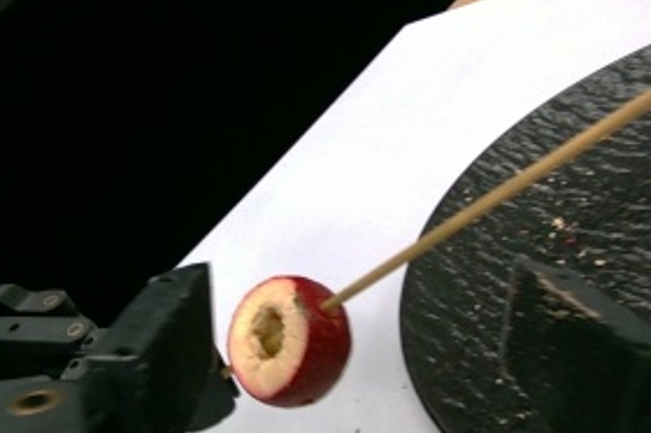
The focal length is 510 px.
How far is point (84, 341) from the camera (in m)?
0.152
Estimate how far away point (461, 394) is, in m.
0.165
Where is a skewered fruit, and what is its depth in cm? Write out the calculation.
Position in the image: (289, 341)
Edge pixels: (289, 275), (289, 406)
Apparent size = 406 - 275 = 131 px
Actual size ≈ 3.1 cm
Depth = focal length × actual size / apparent size = 510 × 3.1 / 131 = 12.1 cm
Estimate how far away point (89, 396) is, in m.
0.069
